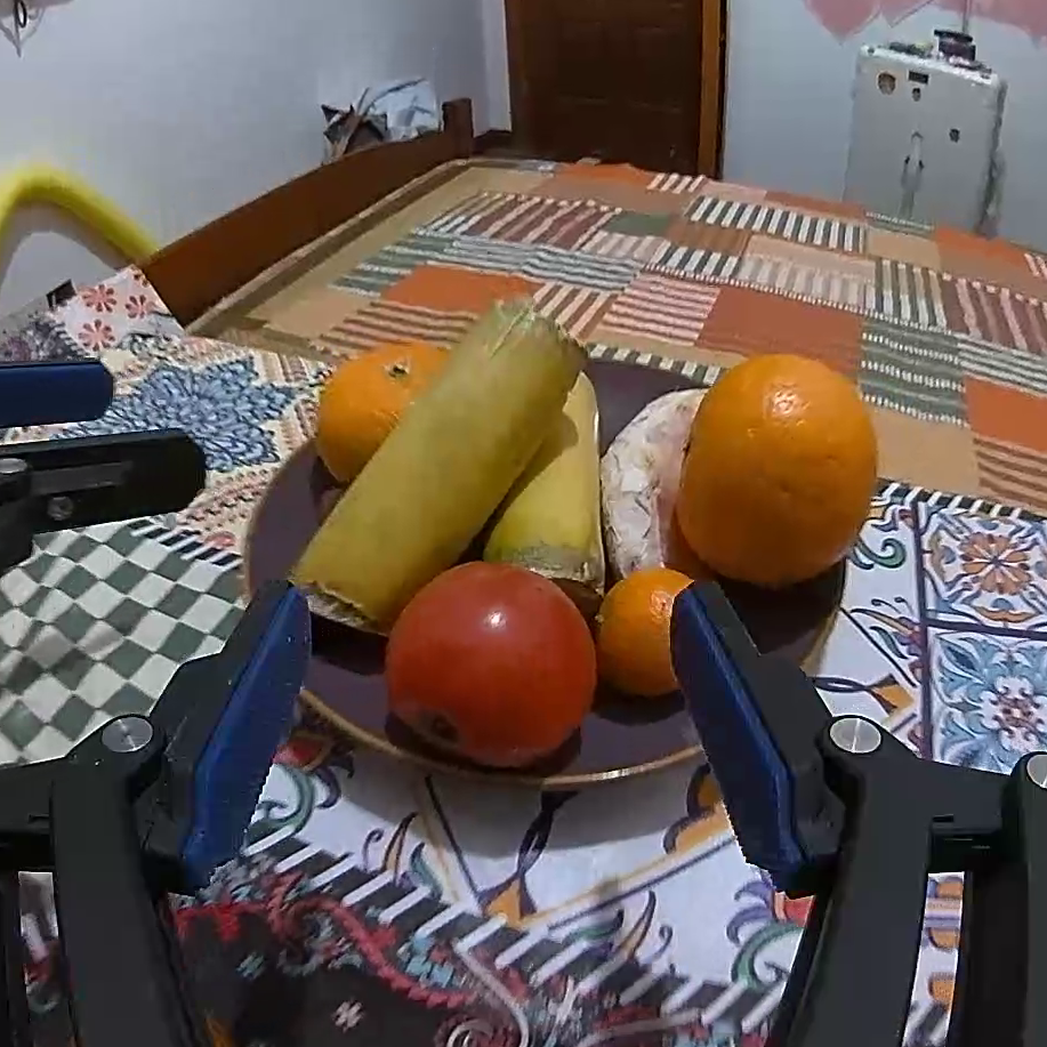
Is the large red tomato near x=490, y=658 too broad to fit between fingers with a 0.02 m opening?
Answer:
Yep.
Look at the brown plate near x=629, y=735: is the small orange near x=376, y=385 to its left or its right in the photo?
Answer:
Left.
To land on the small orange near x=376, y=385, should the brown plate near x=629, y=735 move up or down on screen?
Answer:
Up.
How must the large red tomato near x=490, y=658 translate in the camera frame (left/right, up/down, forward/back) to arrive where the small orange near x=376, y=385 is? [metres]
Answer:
Left 0.04 m, up 0.06 m, forward 0.09 m.
